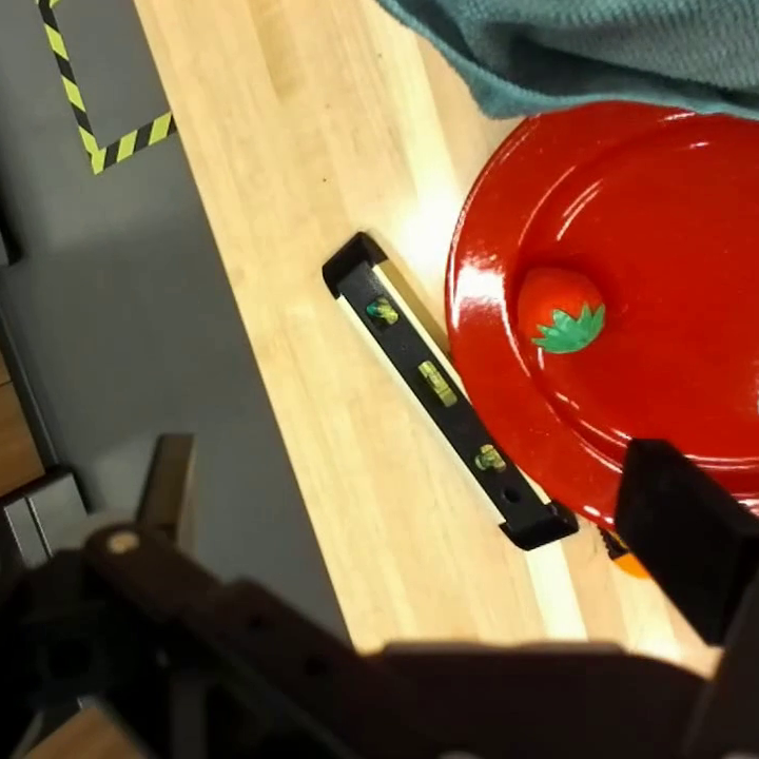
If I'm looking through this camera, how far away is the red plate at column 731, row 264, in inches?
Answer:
The camera is 14.8 in from the red plate at column 731, row 264.
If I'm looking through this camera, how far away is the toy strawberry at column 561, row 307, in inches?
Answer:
The camera is 15.7 in from the toy strawberry at column 561, row 307.
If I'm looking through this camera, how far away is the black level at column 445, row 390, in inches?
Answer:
The camera is 19.0 in from the black level at column 445, row 390.
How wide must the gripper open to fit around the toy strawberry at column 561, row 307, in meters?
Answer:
Around 0.044 m across.
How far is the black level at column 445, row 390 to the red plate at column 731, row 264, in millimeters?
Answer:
approx 168 mm
